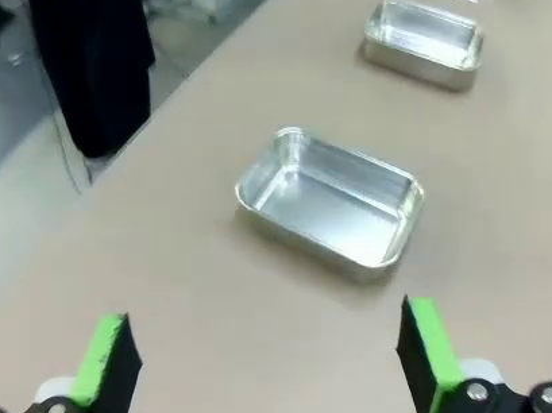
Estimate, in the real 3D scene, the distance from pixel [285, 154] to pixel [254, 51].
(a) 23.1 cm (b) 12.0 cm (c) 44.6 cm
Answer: (a) 23.1 cm
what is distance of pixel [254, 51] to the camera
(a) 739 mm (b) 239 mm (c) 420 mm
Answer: (a) 739 mm
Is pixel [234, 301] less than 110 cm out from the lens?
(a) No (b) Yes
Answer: (b) Yes
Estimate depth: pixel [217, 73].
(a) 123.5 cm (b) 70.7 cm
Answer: (b) 70.7 cm
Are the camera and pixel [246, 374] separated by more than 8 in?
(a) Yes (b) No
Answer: (a) Yes
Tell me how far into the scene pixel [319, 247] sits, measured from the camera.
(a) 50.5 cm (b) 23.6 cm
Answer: (a) 50.5 cm
